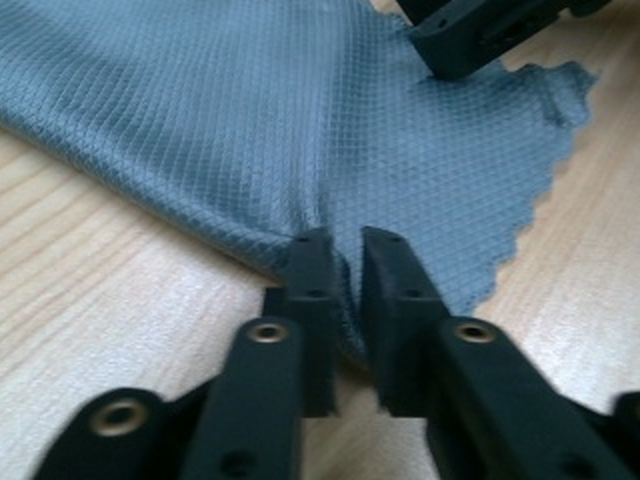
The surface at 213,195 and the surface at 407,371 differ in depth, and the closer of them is the surface at 407,371.
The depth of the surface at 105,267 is 113mm.
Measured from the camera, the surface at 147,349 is 104mm away.
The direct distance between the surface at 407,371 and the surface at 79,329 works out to 80mm.
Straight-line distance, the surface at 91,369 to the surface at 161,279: 27mm.
